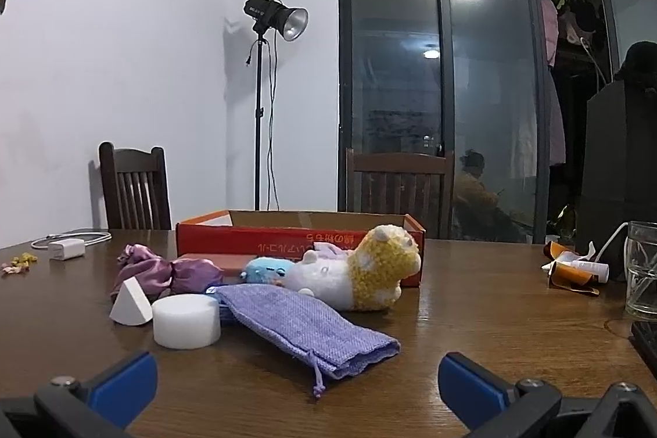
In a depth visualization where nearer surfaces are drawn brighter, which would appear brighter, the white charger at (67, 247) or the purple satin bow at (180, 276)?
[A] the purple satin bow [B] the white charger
[A] the purple satin bow
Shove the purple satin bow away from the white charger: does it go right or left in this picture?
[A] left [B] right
[B] right
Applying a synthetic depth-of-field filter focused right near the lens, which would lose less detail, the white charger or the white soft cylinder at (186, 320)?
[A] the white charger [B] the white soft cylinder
[B] the white soft cylinder
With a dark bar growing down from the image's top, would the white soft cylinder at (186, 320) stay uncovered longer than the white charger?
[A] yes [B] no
[A] yes
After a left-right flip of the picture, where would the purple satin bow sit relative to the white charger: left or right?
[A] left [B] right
[A] left
